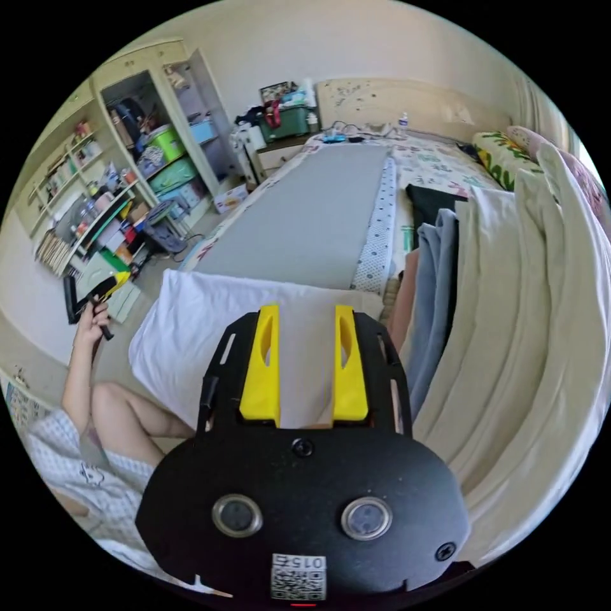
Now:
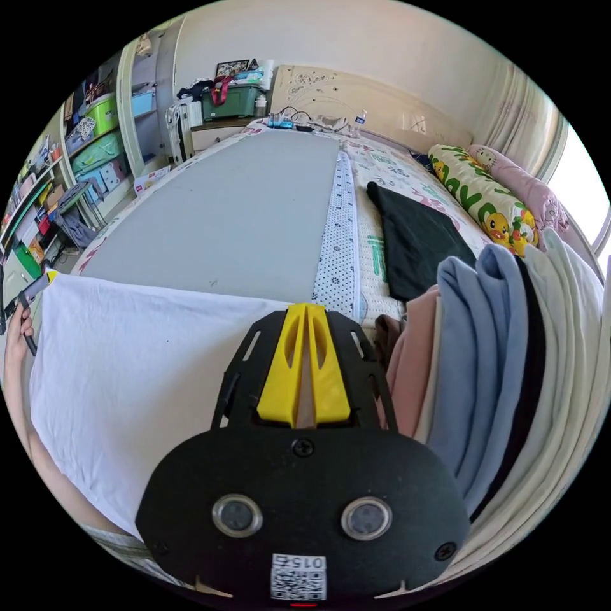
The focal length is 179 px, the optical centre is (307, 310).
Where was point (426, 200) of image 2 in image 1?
[462, 191]
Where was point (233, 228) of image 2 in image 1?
[308, 231]
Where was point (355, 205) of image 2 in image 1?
[395, 206]
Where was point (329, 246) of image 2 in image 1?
[370, 237]
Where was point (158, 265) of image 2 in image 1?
[262, 253]
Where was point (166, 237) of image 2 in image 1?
[264, 238]
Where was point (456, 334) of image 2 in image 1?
[422, 266]
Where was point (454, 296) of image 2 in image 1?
[423, 247]
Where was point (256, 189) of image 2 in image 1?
[320, 203]
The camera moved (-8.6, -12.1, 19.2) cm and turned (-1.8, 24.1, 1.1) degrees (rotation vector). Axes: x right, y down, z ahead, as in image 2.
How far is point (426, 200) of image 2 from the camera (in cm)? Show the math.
In image 1: (462, 191)
Lens distortion: too large to triangulate
Depth by eye ≈ 71.8 cm
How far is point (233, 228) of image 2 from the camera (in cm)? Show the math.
In image 1: (308, 231)
Lens distortion: too large to triangulate
Depth by eye ≈ 36.9 cm
